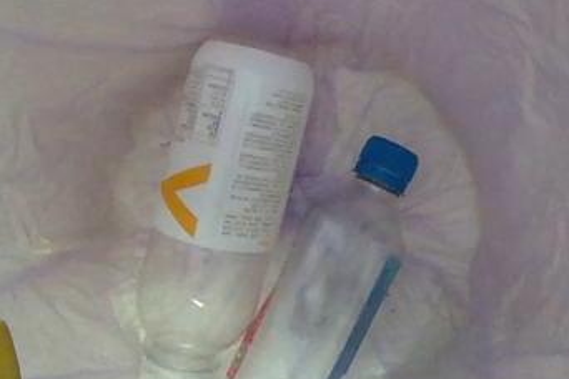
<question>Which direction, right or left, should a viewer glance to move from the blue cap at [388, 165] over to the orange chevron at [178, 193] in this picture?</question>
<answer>left</answer>
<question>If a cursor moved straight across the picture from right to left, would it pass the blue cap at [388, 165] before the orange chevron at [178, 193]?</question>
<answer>yes</answer>
